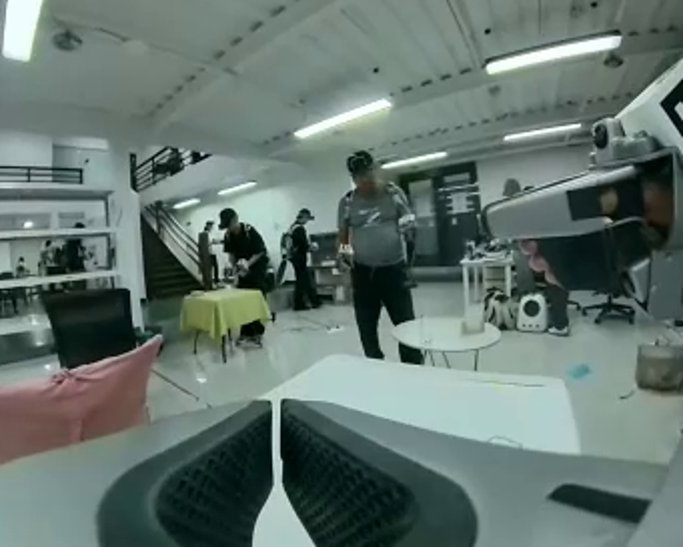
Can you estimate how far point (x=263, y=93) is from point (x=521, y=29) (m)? 3.06 meters
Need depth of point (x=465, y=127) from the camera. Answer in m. 5.54 meters
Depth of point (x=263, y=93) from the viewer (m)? 3.37 meters
